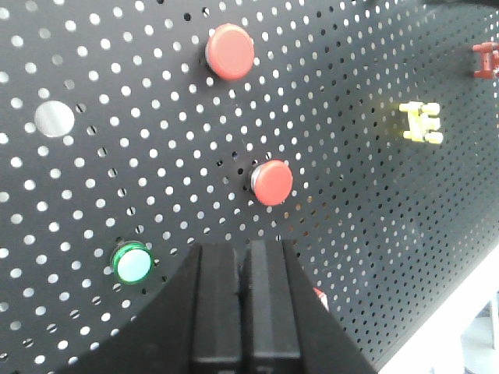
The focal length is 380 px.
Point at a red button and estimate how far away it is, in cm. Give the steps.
Position in the image: (229, 48)
Opposite edges: (213, 35), (249, 71)
Apparent span = sqrt((249 - 213)**2 + (71 - 35)**2) = 51 px
Real span ~ 3.7 cm
Distance from the camera = focal length * real span / apparent span = 380 * 3.7 / 51 = 27.6 cm
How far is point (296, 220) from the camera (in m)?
0.368
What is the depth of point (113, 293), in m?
0.279
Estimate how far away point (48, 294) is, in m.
0.256
